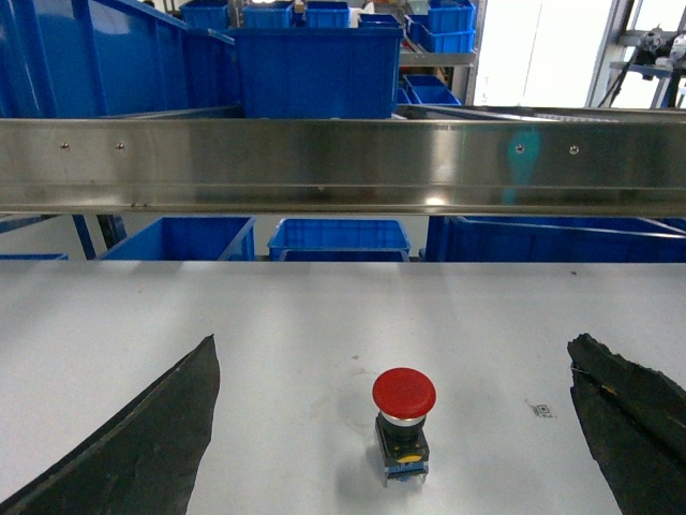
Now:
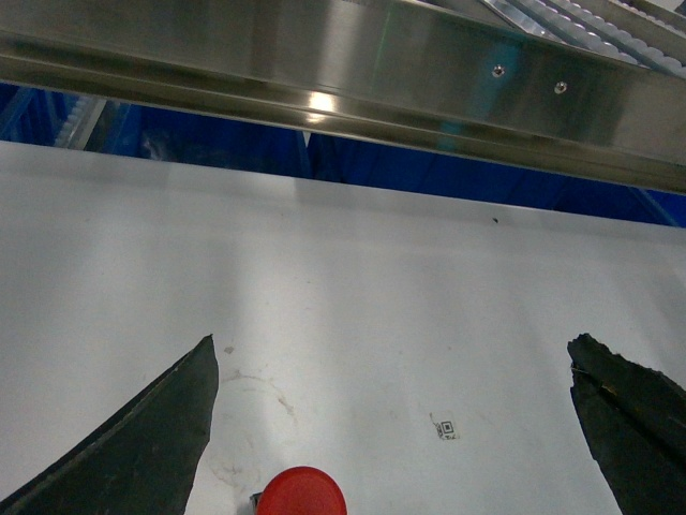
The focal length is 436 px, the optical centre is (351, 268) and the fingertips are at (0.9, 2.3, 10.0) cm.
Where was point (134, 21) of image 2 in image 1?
[278, 166]
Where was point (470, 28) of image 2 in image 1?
[493, 127]
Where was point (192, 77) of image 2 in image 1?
[322, 198]
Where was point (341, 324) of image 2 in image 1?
[440, 342]
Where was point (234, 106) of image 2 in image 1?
[352, 208]
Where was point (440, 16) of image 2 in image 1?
[474, 124]
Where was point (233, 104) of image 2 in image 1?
[352, 207]
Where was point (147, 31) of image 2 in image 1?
[287, 171]
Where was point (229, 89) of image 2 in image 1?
[349, 201]
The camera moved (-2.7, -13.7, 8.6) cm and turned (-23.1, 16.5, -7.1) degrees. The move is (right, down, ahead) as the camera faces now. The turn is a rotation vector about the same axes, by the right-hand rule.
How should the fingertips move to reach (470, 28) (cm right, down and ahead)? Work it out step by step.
Match in image 1: (493, 127)
Lens distortion: small
Corrected for the turn = (493, 127) rotated by (23.1, -16.5, 7.1) degrees = (410, -77)
Disparity in y = -77 − 28 = -105 px
Pixels from centre = -77 − 268 = -345 px
Depth = (focal length × move down − pixels from centre × move ahead) / disparity = (436 × (-13.7) − (-345) × 8.6) / (-105) = (-5973.2 − (-2967)) / (-105) = -3006.2 / (-105) = 28.6 cm
Right of the camera ≈ 7.9 cm
Down from the camera ≈ -15.9 cm
From the fingertips = (right, down, depth) − fingertips = (7.9, -15.9, 28.6) − (0.9, 2.3, 10.0) = (7.0, -18.2, 18.6) cm
Between the fingers? no
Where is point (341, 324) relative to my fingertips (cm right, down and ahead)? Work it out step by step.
Match in image 1: (440, 342)
Lens distortion: small
Corrected for the turn = (440, 342) rotated by (23.1, -16.5, 7.1) degrees = (313, 166)
Disparity in y = 166 − 324 = -158 px
Pixels from centre = 166 − 268 = -102 px
Depth = (focal length × move down − pixels from centre × move ahead) / disparity = (436 × (-13.7) − (-102) × 8.6) / (-158) = (-5973.2 − (-877.2)) / (-158) = -5096 / (-158) = 32.3 cm
Right of the camera = (x − centre x) × depth / focal length = (341 − 351) × 32.3 / 436 = -0.7 cm
Down from the camera = (y − centre y) × depth / focal length = (324 − 268) × 32.3 / 436 = 4.1 cm
From the fingertips = (right, down, depth) − fingertips = (-0.7, 4.1, 32.3) − (0.9, 2.3, 10.0) = (-1.6, 1.8, 22.3) cm
Between the fingers? no
